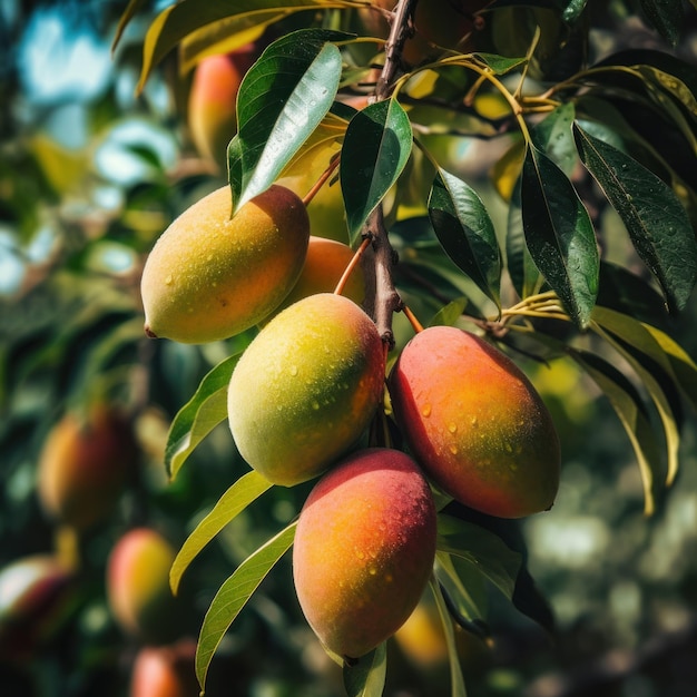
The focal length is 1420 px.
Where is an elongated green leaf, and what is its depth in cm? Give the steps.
Location: (560, 234)
Edge pixels: (531, 145), (587, 323)
Size in pixels = √((587 − 531)² + (323 − 145)²) = 187 px
Real size ≈ 10.1 cm
Depth = focal length × real size / size in pixels = 1420 × 10.1 / 187 = 76.7 cm
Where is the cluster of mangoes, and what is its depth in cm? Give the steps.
Location: (339, 405)
Edge pixels: (192, 208), (435, 546)
Size in pixels = √((435 − 192)² + (546 − 208)²) = 416 px
Real size ≈ 21.6 cm
Depth = focal length × real size / size in pixels = 1420 × 21.6 / 416 = 73.7 cm
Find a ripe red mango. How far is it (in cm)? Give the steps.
Location: (364, 549)
Edge pixels: (342, 656), (386, 449)
Size in pixels = √((386 − 342)² + (656 − 449)²) = 212 px
Real size ≈ 10.6 cm
Depth = focal length × real size / size in pixels = 1420 × 10.6 / 212 = 71.0 cm
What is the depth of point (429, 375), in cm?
74.6
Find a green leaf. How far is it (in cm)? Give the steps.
Location: (646, 214)
Edge pixels: (577, 125), (693, 287)
Size in pixels = √((693 − 577)² + (287 − 125)²) = 199 px
Real size ≈ 10.9 cm
Depth = focal length × real size / size in pixels = 1420 × 10.9 / 199 = 77.8 cm
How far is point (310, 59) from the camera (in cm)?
78.8
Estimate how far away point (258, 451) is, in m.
0.735
